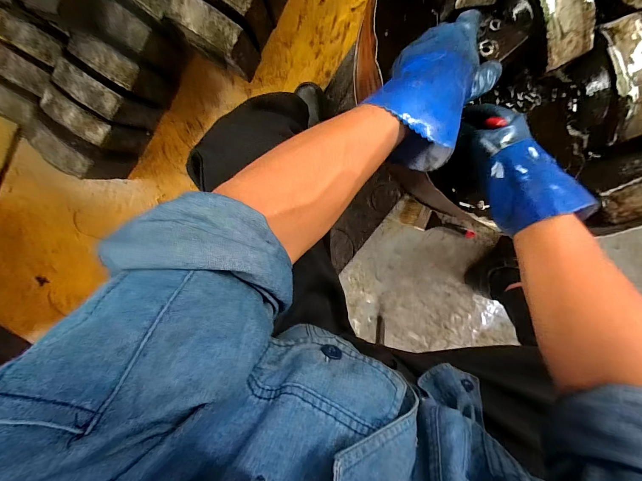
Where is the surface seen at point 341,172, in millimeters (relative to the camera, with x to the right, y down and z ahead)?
(17, -58, 237)

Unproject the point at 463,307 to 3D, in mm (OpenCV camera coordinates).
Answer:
(432, 203, 848)

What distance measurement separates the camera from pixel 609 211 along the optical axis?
406mm

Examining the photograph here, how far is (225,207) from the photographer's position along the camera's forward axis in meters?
0.18

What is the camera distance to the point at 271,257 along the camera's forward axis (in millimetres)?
188

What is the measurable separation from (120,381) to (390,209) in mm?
741

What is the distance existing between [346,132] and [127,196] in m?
0.85

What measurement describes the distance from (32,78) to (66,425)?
2.907 ft

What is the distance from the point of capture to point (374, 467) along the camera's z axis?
0.17 m

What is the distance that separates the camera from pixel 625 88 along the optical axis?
0.36 meters

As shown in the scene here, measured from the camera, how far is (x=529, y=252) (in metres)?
0.32

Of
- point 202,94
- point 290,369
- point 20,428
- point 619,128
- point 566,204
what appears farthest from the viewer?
point 202,94

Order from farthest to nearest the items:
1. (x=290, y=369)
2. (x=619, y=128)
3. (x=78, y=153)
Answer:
(x=78, y=153) > (x=619, y=128) > (x=290, y=369)

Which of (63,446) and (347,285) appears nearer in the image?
(63,446)

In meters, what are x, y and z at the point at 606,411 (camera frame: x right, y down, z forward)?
(0.216, 0.130, 0.212)

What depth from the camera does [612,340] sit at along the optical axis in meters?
0.24

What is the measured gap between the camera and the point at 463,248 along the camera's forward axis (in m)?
0.80

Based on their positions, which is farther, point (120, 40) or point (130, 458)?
point (120, 40)

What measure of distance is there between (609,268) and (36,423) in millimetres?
416

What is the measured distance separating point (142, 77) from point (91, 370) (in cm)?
75.8

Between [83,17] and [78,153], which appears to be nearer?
[83,17]

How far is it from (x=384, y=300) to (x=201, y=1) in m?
0.85

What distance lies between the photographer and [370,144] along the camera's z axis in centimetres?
25.3
